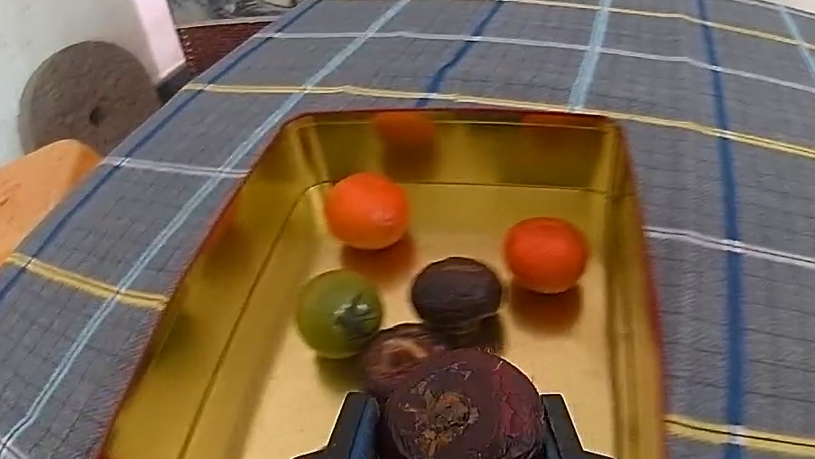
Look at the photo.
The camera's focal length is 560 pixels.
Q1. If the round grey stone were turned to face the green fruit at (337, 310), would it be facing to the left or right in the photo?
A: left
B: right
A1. B

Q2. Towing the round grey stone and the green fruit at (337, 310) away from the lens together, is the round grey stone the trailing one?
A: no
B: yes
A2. A

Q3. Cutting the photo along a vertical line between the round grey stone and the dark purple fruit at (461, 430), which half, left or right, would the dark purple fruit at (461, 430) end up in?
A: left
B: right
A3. B

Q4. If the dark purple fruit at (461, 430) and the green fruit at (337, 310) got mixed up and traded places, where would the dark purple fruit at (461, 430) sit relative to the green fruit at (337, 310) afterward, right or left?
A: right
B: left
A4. B

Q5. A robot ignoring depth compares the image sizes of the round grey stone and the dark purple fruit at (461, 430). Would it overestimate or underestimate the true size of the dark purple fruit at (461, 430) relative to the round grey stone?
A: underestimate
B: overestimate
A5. B

